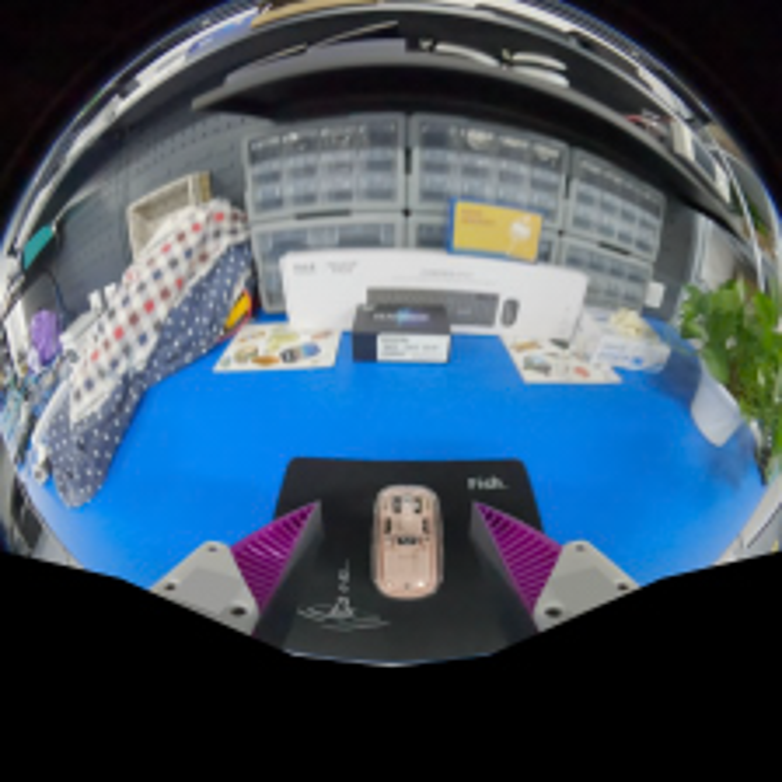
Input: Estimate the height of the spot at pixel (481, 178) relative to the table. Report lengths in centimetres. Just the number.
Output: 28
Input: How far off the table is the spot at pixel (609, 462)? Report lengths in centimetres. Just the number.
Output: 0
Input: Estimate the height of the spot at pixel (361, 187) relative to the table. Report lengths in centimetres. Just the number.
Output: 25
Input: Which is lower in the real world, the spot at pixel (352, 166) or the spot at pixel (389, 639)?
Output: spot at pixel (389, 639)
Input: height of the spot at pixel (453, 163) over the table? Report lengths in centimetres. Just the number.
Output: 30
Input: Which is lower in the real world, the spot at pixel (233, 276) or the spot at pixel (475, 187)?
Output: spot at pixel (233, 276)
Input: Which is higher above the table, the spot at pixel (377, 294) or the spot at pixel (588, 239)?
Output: spot at pixel (588, 239)
